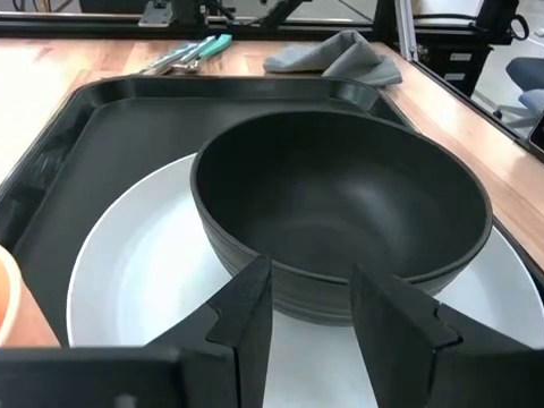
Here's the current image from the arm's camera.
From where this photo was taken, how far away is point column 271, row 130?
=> 239 mm.
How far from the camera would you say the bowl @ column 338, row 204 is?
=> 251 mm.
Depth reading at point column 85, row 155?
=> 351 mm.
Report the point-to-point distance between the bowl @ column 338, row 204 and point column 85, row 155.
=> 249 mm.
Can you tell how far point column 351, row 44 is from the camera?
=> 501 mm.
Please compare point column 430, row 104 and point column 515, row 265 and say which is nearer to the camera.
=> Point column 515, row 265.
